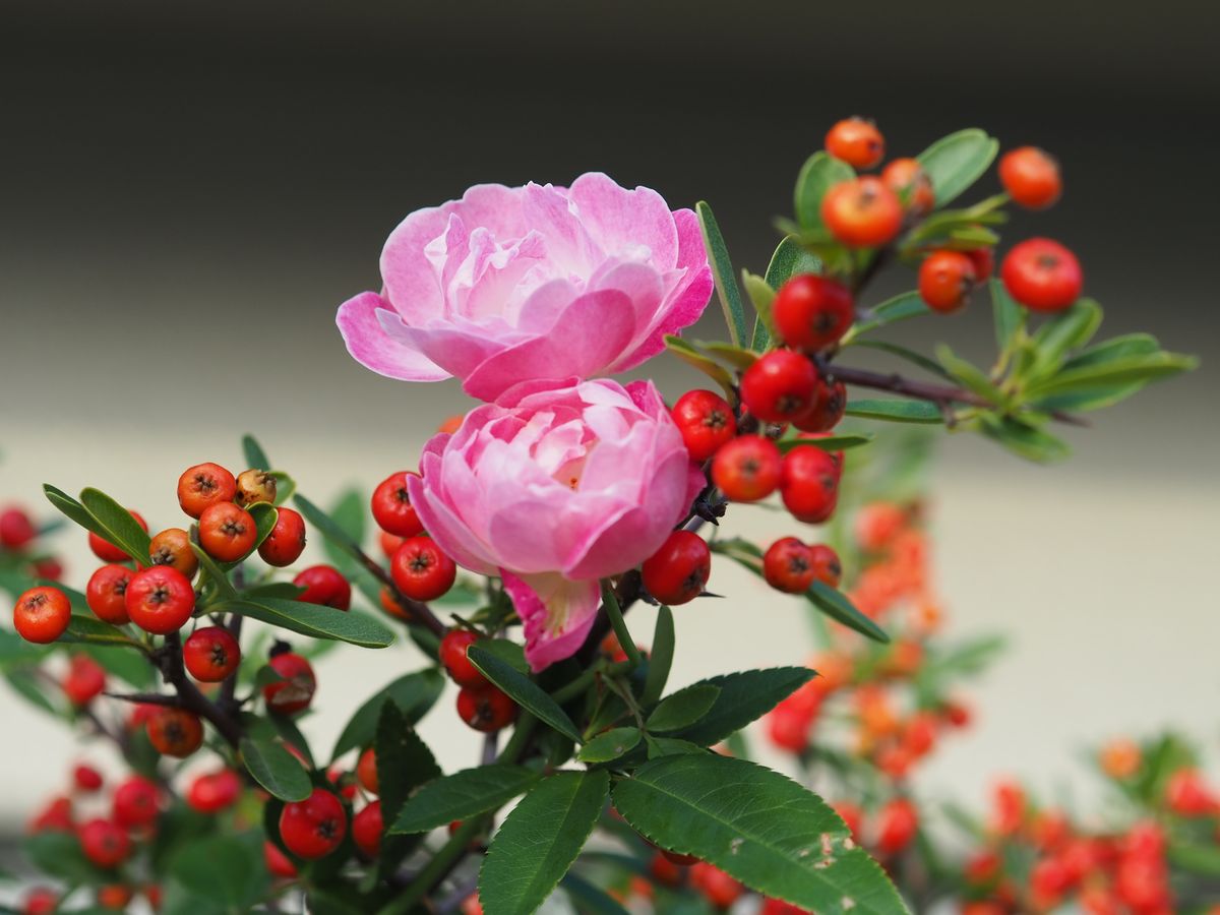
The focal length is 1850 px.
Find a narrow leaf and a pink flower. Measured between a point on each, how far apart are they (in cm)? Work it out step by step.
Narrow leaf: pixel (523, 690), depth ~ 20.4 cm
Pink flower: pixel (532, 287), depth ~ 19.9 cm
Difference across the image ~ 4.4 cm
Depth difference = 20.4 - 19.9 = 0.5 cm
Total distance = sqrt(difference across the image**2 + depth difference**2) = sqrt(4.4**2 + 0.5**2) = 4.4 cm
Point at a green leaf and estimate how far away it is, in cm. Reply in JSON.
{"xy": [311, 618], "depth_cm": 20.5}
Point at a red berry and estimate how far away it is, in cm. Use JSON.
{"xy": [1042, 275], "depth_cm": 18.0}
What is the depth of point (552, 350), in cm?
19.6
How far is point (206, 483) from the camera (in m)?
0.209
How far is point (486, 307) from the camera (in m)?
0.202
